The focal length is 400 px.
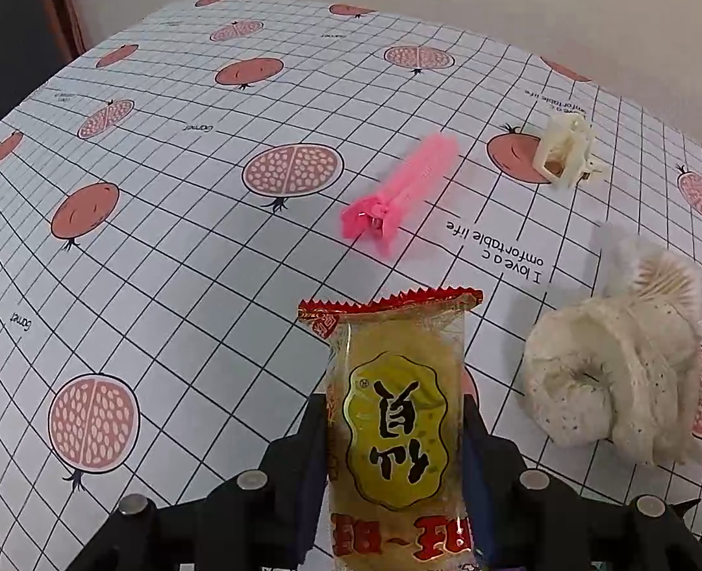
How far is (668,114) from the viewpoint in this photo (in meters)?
0.353

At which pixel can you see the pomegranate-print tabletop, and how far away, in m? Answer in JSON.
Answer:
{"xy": [129, 220], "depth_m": 0.264}

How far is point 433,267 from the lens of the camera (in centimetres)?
23.0

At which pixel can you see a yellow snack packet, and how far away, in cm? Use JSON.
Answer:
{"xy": [396, 442], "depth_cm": 9.7}

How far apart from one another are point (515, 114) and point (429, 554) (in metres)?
0.348

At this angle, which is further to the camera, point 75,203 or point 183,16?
point 183,16

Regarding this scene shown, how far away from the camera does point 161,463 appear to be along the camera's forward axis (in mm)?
174

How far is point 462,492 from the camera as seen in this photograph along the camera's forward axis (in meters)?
0.091

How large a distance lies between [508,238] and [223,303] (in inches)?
7.09

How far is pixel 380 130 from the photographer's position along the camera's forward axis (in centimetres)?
30.2

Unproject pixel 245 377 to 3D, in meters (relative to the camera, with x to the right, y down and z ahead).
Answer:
(-0.055, 0.047, 0.199)

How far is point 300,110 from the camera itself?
323 mm

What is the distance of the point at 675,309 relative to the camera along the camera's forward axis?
6.08 inches

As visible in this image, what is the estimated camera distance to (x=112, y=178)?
0.959 feet

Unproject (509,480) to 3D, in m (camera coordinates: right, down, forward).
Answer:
(0.034, 0.043, 0.075)

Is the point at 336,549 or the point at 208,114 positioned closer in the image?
the point at 336,549

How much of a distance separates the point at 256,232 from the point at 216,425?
0.122 m

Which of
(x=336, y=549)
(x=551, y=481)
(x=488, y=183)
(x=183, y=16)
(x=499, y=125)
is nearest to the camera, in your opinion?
(x=551, y=481)

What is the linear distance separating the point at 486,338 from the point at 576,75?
0.373m
